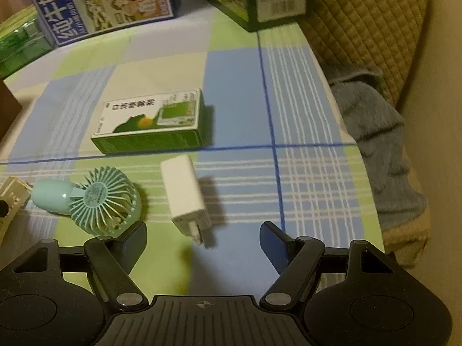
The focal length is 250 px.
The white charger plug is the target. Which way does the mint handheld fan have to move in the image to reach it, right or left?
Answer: right
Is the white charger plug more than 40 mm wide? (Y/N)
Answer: N
